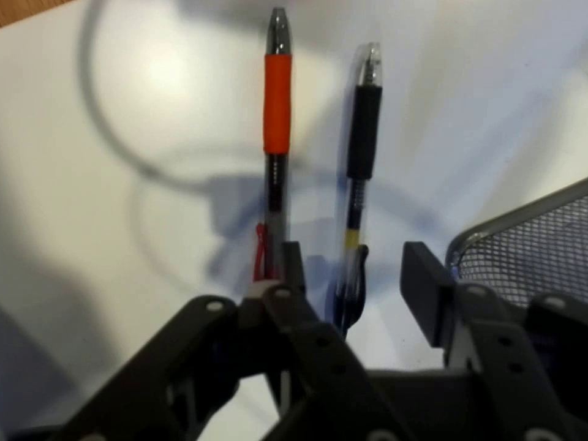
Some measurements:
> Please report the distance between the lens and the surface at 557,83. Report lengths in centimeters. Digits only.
19.7
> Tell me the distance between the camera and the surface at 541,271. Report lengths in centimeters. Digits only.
23.2
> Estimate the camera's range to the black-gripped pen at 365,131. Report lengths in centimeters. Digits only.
18.8
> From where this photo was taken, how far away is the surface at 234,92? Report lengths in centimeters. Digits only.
18.3
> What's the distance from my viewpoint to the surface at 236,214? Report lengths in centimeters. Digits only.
20.3
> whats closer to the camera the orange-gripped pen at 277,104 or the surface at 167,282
orange-gripped pen at 277,104
